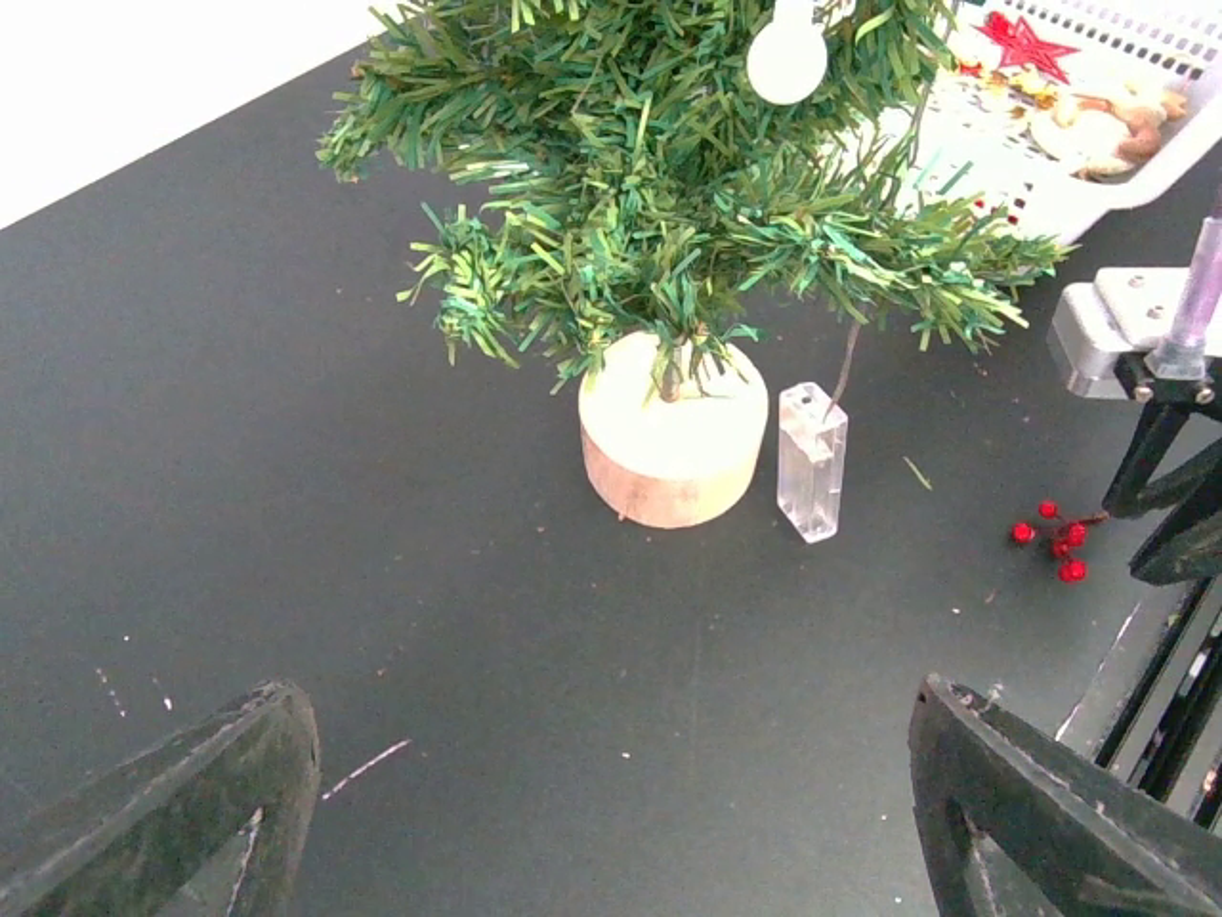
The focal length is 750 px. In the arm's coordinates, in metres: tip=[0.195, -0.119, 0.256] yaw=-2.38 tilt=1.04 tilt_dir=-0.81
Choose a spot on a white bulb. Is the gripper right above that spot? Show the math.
White bulb: at (787, 56)
Where the gripper would land: (627, 888)
Offset right in the image ≈ 0.032 m
Offset up in the image ≈ 0.121 m
Image right, in the arm's axes = (cos(yaw), sin(yaw)) = (cos(-2.38), sin(-2.38)) = (-0.724, -0.690)
Image up, in the arm's axes = (-sin(yaw), cos(yaw)) = (0.690, -0.724)
Move = offset right * image right + offset up * image up = 0.032 * (-0.724, -0.690) + 0.121 * (0.690, -0.724) = (0.060, -0.110) m
Goal = tip + move = (0.195, -0.119) + (0.060, -0.110) = (0.255, -0.229) m
Distance to move = sqrt(0.060^2 + (-0.110)^2) = 0.125 m
Lined up (within 0.02 m)? 0.125 >= 0.02, so no
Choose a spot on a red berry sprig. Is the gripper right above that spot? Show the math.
Red berry sprig: at (1066, 533)
Where the gripper would land: (627, 888)
Offset right in the image ≈ 0.221 m
Offset up in the image ≈ 0.155 m
Image right, in the arm's axes = (cos(yaw), sin(yaw)) = (cos(-2.38), sin(-2.38)) = (-0.724, -0.690)
Image up, in the arm's axes = (-sin(yaw), cos(yaw)) = (0.690, -0.724)
Move = offset right * image right + offset up * image up = 0.221 * (-0.724, -0.690) + 0.155 * (0.690, -0.724) = (-0.053, -0.265) m
Goal = tip + move = (0.195, -0.119) + (-0.053, -0.265) = (0.142, -0.384) m
Distance to move = sqrt((-0.053)^2 + (-0.265)^2) = 0.270 m
Lined up (within 0.02 m)? 0.270 >= 0.02, so no
